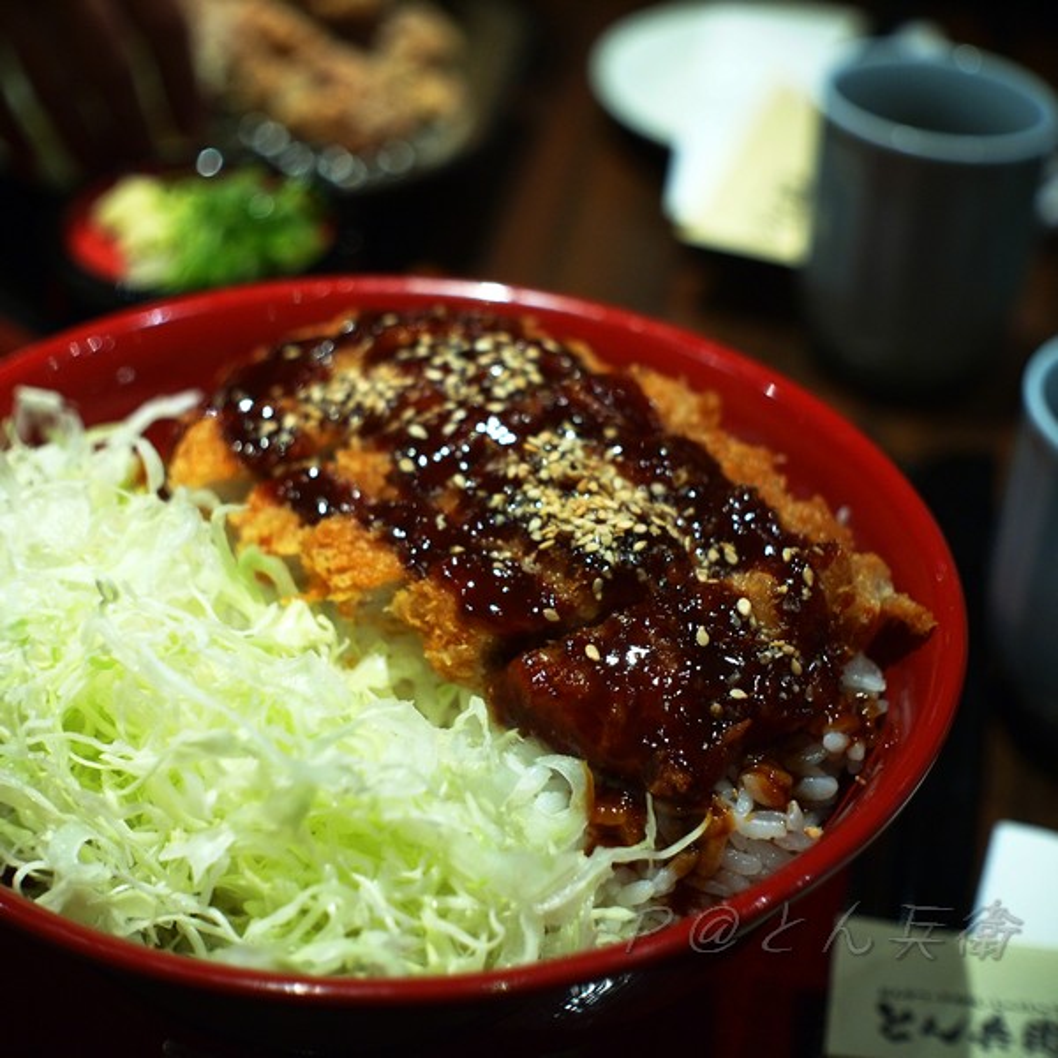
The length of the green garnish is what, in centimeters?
6.4

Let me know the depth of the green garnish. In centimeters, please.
54.6

